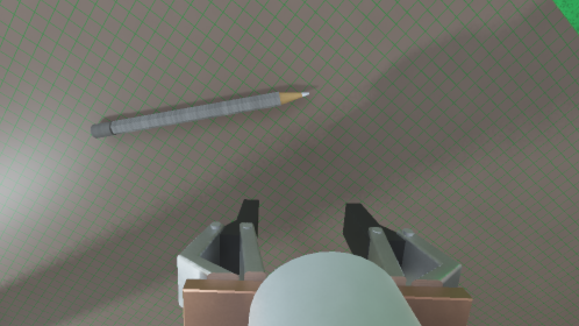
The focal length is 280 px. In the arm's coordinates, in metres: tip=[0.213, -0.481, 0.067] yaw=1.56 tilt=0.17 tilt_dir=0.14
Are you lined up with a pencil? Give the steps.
Pencil: pixel (193, 113)
Going straight down, the gripper lands at: (293, 177)
Error right in the image ≈ -0.072 m
Error up in the image ≈ 0.052 m
Image right, in the arm's axes = (cos(yaw), sin(yaw)) = (cos(1.56), sin(1.56)) = (0.011, 1.000)
Image up, in the arm's axes = (-sin(yaw), cos(yaw)) = (-1.000, 0.011)
Move = error right * image right + error up * image up = -0.072 * (0.011, 1.000) + 0.052 * (-1.000, 0.011) = (-0.053, -0.071) m
Goal = tip + move = (0.213, -0.481) + (-0.053, -0.071) = (0.160, -0.552) m
Length of the move = sqrt((-0.053)^2 + (-0.071)^2) = 0.089 m
Lined up (within 0.02 m)? 0.089 >= 0.02, so no
